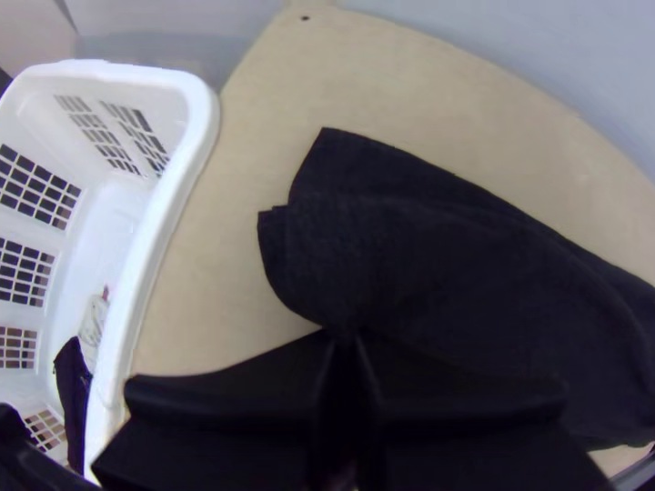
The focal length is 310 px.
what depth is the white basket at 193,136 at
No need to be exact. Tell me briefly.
The white basket at 193,136 sits about 177 millimeters away.
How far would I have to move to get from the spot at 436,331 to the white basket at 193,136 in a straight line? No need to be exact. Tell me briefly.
Around 193 millimeters.
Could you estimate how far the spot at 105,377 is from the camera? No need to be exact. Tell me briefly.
Looks like 148 millimeters.
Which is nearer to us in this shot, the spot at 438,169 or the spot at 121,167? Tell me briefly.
It's the spot at 438,169.
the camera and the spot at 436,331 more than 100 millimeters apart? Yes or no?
yes
